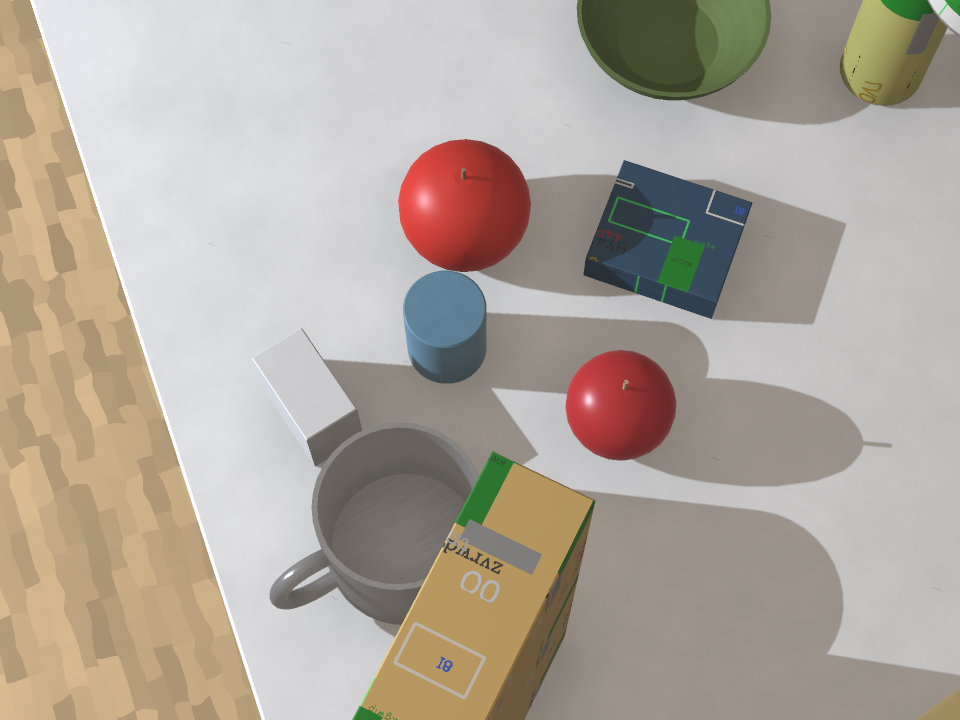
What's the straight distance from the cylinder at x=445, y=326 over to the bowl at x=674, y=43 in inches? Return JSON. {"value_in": 10.6}
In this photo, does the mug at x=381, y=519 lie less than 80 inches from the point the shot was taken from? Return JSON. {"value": true}
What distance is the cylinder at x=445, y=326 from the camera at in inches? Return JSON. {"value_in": 36.6}
